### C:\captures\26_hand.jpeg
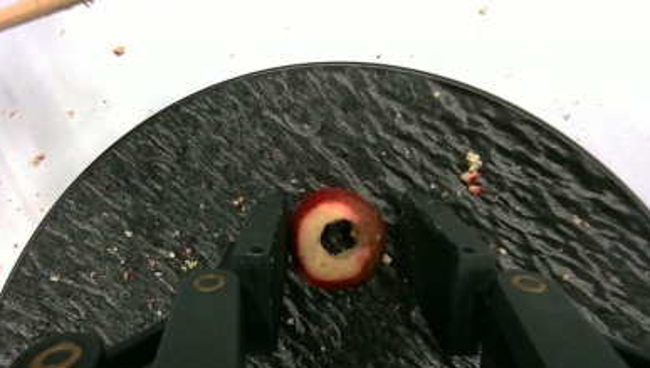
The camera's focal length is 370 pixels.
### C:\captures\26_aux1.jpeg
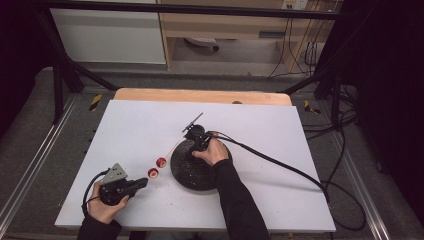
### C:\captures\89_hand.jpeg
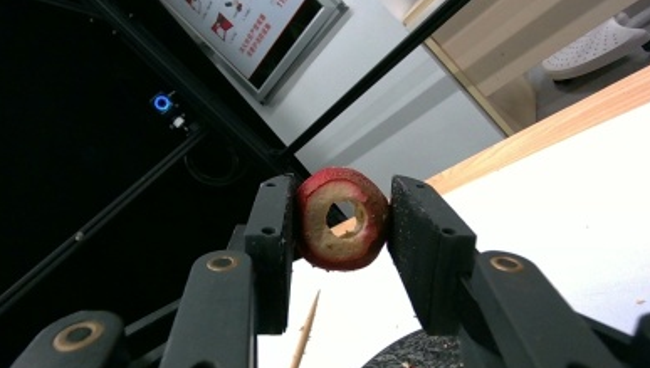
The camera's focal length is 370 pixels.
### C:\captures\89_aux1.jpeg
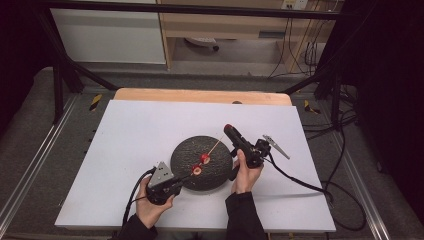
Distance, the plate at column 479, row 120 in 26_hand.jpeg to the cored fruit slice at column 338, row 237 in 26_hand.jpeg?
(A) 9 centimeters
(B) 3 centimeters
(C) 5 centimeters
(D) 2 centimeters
C
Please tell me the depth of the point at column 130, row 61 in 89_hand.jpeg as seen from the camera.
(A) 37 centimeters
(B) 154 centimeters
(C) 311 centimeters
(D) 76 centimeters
B
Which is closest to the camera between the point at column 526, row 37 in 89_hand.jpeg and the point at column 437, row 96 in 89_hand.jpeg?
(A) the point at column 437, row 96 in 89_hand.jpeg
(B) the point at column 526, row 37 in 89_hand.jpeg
B
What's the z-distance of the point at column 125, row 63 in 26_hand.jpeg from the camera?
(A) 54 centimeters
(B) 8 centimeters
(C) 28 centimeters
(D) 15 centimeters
D
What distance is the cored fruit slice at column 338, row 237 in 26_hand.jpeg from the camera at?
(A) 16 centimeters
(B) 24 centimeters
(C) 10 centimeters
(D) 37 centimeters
C
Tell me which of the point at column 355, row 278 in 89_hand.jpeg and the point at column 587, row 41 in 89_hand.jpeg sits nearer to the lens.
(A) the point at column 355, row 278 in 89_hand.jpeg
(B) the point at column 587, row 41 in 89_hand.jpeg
A
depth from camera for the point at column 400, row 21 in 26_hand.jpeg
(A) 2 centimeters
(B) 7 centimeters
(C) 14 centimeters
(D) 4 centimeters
C
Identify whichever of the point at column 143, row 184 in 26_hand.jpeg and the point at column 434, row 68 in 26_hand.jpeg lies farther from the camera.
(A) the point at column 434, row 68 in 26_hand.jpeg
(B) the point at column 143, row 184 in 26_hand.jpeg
A
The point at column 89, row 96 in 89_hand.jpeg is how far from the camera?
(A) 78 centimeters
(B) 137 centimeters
B
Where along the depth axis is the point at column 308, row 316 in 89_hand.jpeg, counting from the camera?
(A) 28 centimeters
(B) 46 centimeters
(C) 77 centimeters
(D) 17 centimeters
B
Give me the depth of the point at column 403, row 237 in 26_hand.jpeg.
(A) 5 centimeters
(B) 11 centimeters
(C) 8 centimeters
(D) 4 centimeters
B
